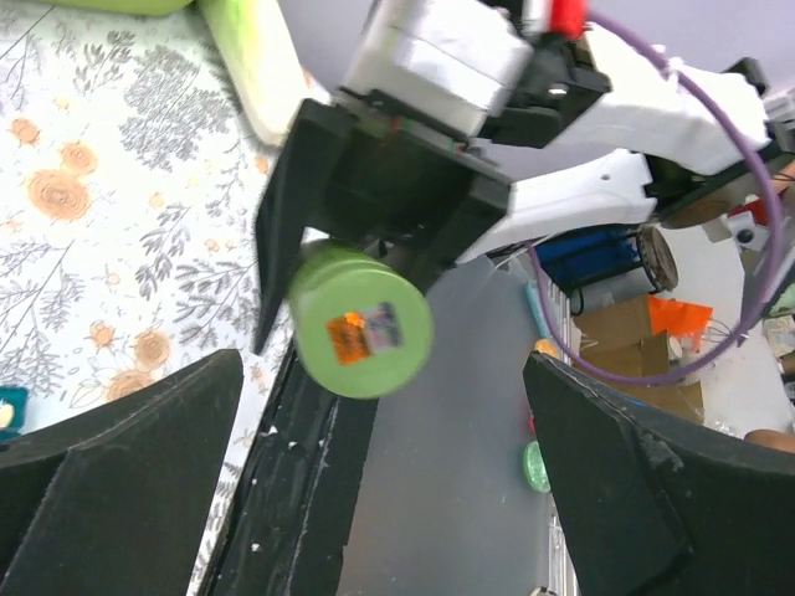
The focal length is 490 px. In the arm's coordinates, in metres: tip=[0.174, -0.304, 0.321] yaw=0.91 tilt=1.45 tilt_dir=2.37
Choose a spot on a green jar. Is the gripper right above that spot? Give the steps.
Green jar: at (363, 323)
Where the gripper would land: (82, 480)
Gap right in the image ≈ 0.009 m
Gap up in the image ≈ 0.023 m
Image right, in the arm's axes = (cos(yaw), sin(yaw)) = (cos(0.91), sin(0.91)) = (0.614, 0.790)
Image up, in the arm's axes = (-sin(yaw), cos(yaw)) = (-0.790, 0.614)
Move = gap right * image right + gap up * image up = 0.009 * (0.614, 0.790) + 0.023 * (-0.790, 0.614) = (-0.013, 0.021) m
Goal = tip + move = (0.174, -0.304) + (-0.013, 0.021) = (0.161, -0.283) m
Distance to move = sqrt((-0.013)^2 + 0.021^2) = 0.025 m
Lined up (within 0.02 m)? 0.025 >= 0.02, so no
